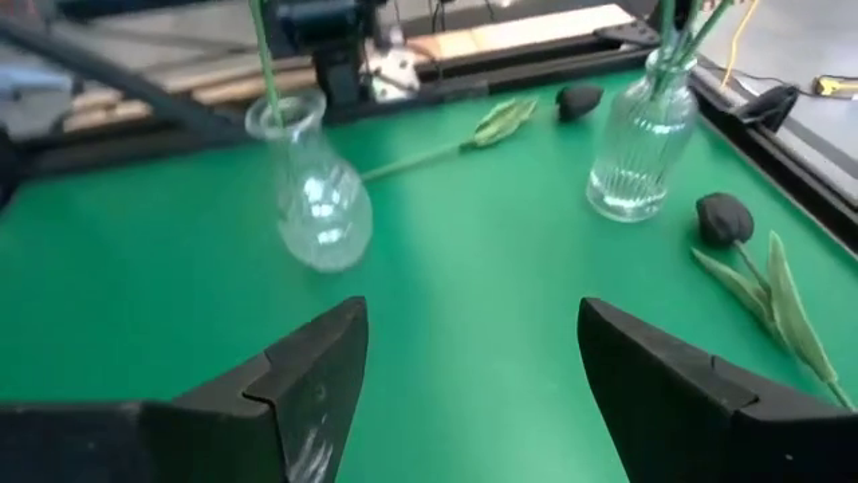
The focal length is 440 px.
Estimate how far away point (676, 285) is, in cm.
32.4
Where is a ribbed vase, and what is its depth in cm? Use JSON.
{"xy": [641, 134], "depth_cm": 31.7}
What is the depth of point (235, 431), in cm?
4.9
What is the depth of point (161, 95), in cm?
42.7
